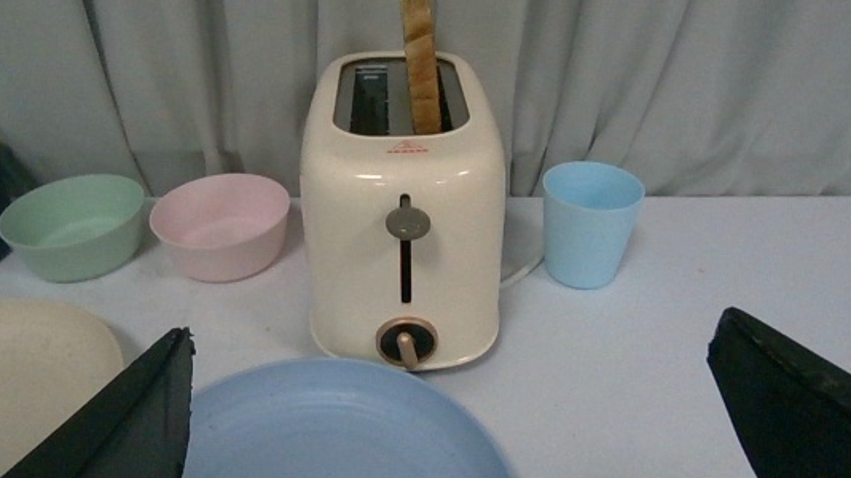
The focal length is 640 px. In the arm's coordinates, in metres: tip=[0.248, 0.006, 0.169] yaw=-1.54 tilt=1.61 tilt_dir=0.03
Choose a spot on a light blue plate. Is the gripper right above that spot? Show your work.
Light blue plate: at (343, 467)
Going straight down, the gripper lands: below the picture
Offset right in the picture ≈ -0.034 m
Offset up in the picture ≈ 0.171 m
Picture right, in the arm's axes = (cos(yaw), sin(yaw)) = (cos(-1.54), sin(-1.54)) = (0.031, -1.000)
Picture up, in the arm's axes = (-sin(yaw), cos(yaw)) = (1.000, 0.031)
Move = offset right · picture right + offset up · picture up = -0.034 · (0.031, -1.000) + 0.171 · (1.000, 0.031) = (0.170, 0.039) m
Goal = tip + move = (0.248, 0.006) + (0.170, 0.039) = (0.418, 0.045) m
Distance to move = √(0.170² + 0.039²) = 0.174 m
Lined up (within 0.02 m)? 0.174 ≥ 0.02, so no
